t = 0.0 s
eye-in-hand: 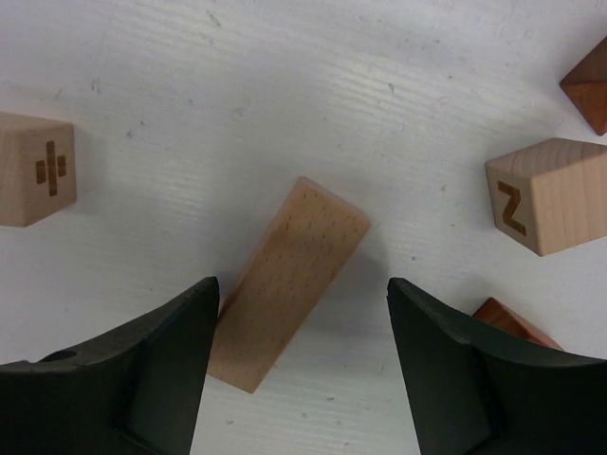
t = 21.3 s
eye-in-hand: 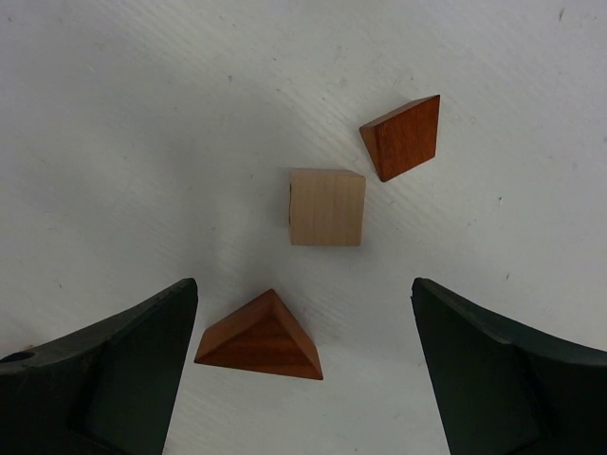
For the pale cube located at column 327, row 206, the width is 30 mm.
